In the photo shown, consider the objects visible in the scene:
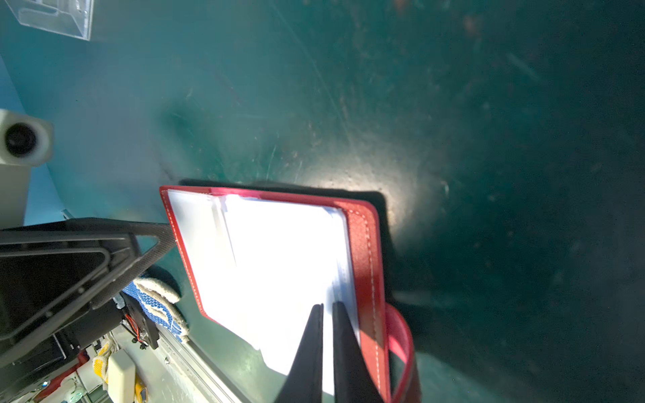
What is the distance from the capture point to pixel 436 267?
73 millimetres

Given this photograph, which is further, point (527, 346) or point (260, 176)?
point (260, 176)

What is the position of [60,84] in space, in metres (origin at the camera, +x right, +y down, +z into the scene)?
(-0.272, -0.105, 0.235)

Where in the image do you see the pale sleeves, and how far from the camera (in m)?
(271, 265), 0.108 m

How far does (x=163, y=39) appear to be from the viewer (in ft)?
0.383

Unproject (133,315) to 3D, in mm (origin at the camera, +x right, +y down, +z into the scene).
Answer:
(-279, 169, 335)

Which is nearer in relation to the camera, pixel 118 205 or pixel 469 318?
pixel 469 318

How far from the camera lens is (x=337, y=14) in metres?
0.068

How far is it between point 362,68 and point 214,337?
0.239 metres

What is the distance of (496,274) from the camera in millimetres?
65

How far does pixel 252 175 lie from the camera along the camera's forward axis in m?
0.110

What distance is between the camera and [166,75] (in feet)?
0.409

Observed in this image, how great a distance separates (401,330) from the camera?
8.2 cm

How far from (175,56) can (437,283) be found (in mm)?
152

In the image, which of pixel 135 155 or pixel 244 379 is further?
pixel 244 379

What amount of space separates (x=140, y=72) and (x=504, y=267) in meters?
0.200

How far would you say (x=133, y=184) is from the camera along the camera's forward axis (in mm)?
202

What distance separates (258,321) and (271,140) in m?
0.098
